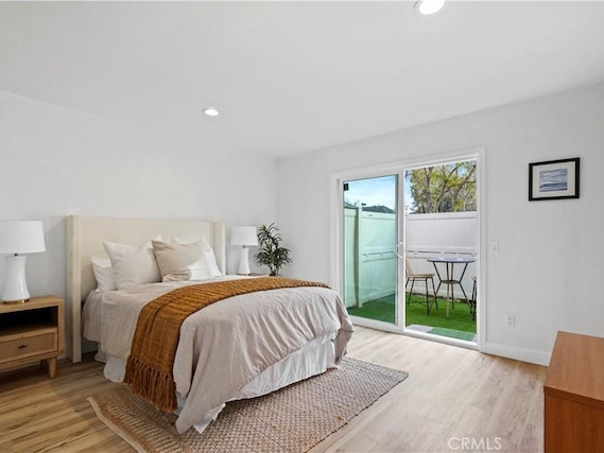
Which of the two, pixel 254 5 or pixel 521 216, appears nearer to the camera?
pixel 254 5

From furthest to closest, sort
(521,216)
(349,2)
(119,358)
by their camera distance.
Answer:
(521,216) → (119,358) → (349,2)

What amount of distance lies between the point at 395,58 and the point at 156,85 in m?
1.86

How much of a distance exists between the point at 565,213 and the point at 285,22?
8.93ft

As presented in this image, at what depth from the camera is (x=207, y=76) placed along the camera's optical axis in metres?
2.57

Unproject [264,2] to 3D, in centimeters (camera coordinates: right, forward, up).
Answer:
(-20, 176, 117)

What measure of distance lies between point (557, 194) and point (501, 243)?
606mm

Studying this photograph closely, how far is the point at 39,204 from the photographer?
2.99m

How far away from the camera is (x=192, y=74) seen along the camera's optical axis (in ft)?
8.31

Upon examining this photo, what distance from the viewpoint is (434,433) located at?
1.95 m

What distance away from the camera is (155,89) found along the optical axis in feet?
9.13

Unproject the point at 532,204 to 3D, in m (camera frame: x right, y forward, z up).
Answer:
(2.06, 3.03, 0.20)

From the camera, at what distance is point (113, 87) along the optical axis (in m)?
2.73

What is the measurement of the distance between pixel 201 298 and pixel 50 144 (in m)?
2.21

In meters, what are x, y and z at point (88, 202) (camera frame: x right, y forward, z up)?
(-2.10, 3.29, 0.24)

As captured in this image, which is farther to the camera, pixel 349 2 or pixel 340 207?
pixel 340 207

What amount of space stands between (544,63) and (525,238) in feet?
4.78

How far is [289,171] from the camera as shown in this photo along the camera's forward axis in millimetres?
5119

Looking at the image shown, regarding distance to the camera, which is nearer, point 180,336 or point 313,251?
point 180,336

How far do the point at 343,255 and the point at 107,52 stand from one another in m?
3.40

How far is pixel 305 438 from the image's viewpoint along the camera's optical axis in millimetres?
1886

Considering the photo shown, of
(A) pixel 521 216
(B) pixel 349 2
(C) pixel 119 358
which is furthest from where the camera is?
(A) pixel 521 216

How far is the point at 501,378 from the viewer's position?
269cm
